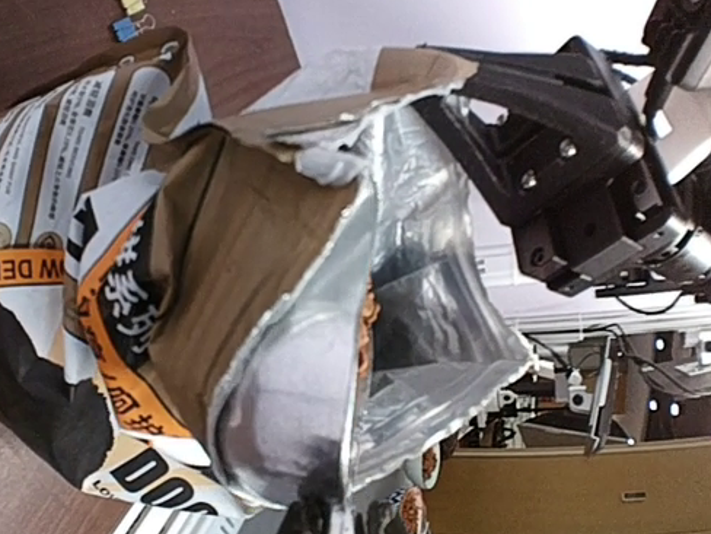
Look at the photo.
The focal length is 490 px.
Query: What's the depth of the spot at pixel 353,339 in this frame? Tell me briefly.
Result: Estimated at 8.8 cm.
Query: What's the depth of the spot at pixel 261,213 in this frame? Tell me briefly.
Result: Estimated at 11.0 cm.
Query: What's the depth of the spot at pixel 318,113 in this frame? Tell me briefly.
Result: Estimated at 12.0 cm.
Query: What's the depth of the spot at pixel 270,312 in this frame? Tell me briefly.
Result: Estimated at 9.2 cm.
Query: What's the depth of the spot at pixel 59,98 in this frame? Tell me briefly.
Result: Estimated at 16.2 cm.
Query: What's the depth of the spot at pixel 8,79 in this frame? Tell me briefly.
Result: Estimated at 26.1 cm.
